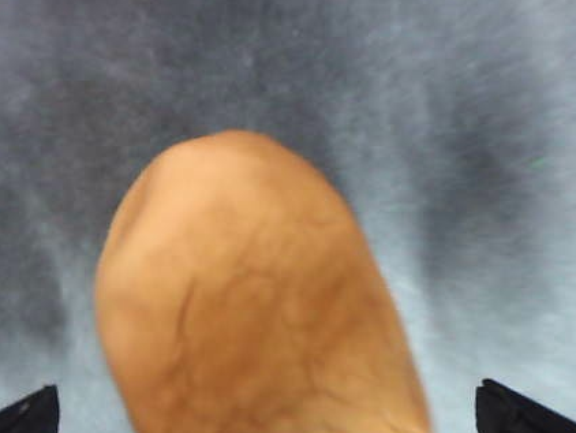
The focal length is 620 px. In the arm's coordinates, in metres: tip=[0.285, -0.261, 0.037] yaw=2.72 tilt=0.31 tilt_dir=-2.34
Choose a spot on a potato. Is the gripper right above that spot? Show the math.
Potato: at (262, 361)
Where the gripper would land: (269, 403)
Gap right in the picture ~ -0.004 m
Gap up in the picture ~ 0.014 m
Picture right, in the arm's axes = (cos(yaw), sin(yaw)) = (cos(2.72), sin(2.72)) = (-0.912, 0.409)
Picture up, in the arm's axes = (-sin(yaw), cos(yaw)) = (-0.409, -0.912)
Move = gap right * picture right + gap up * picture up = -0.004 * (-0.912, 0.409) + 0.014 * (-0.409, -0.912) = (-0.002, -0.014) m
Target = tip + move = (0.285, -0.261) + (-0.002, -0.014) = (0.283, -0.275) m
Distance to move = sqrt((-0.002)**2 + (-0.014)**2) = 0.014 m
Lined up (within 0.02 m)? 0.014 < 0.02, so yes
